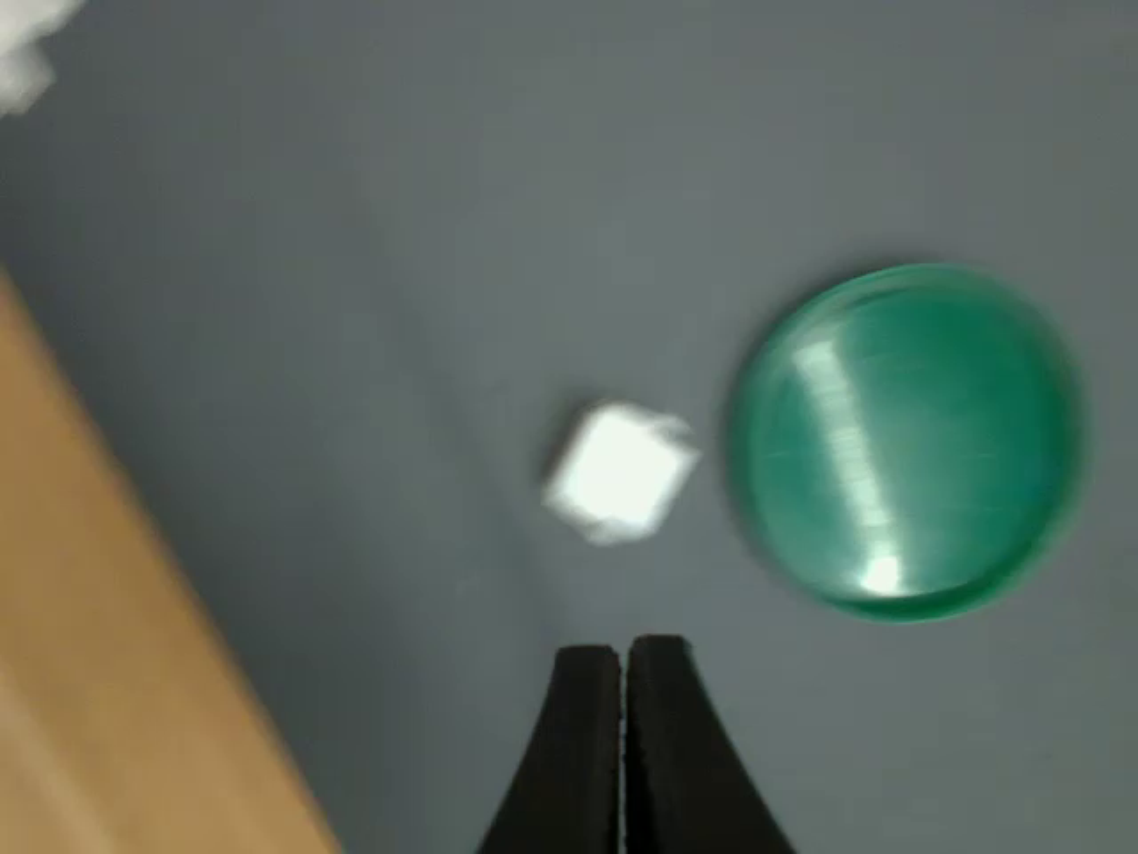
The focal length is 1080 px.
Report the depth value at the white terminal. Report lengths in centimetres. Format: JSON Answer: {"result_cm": 24.0}
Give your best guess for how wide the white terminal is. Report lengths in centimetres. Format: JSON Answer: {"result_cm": 2.9}
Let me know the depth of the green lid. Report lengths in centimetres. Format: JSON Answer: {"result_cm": 25.6}
